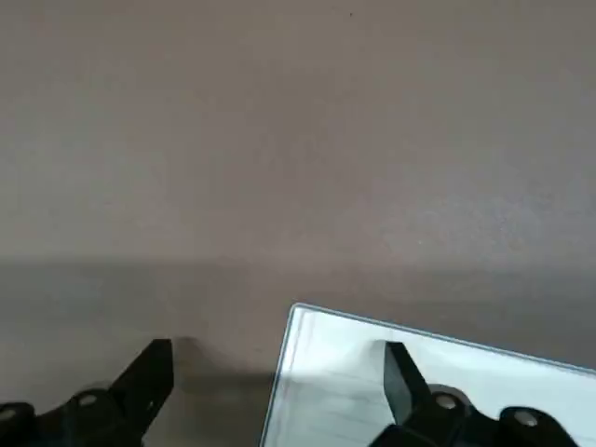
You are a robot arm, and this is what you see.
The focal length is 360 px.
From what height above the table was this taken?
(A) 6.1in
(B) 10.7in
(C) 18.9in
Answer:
(A)
